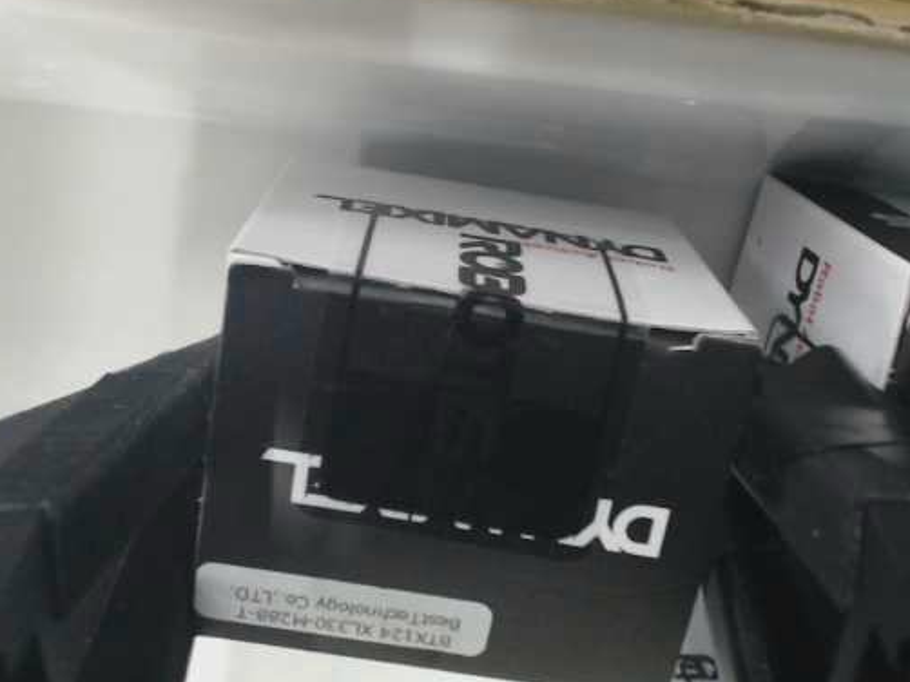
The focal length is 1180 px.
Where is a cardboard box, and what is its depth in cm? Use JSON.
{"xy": [484, 387], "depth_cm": 11.7}
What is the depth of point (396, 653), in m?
0.128
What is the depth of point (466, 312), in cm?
11.4
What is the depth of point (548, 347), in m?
0.115
